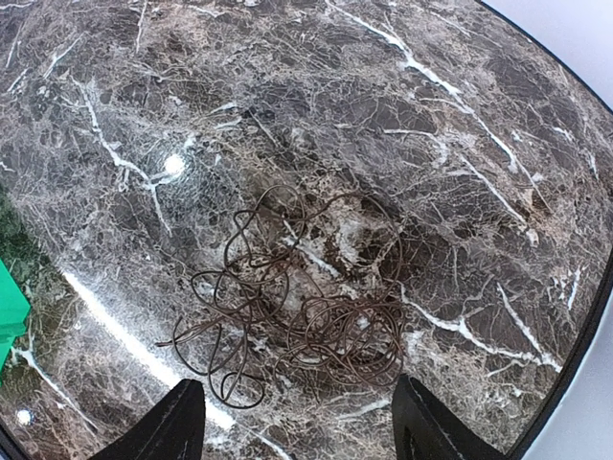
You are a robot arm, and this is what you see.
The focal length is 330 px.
[request] Would lining up on the green tray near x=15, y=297 mean heading right?
[A] No [B] Yes
[reply] A
[request] What is the forward (approach-axis) distance from the jaw tips to the green tray?
[A] 3.7 centimeters [B] 20.4 centimeters [C] 6.6 centimeters [D] 11.6 centimeters
[reply] D
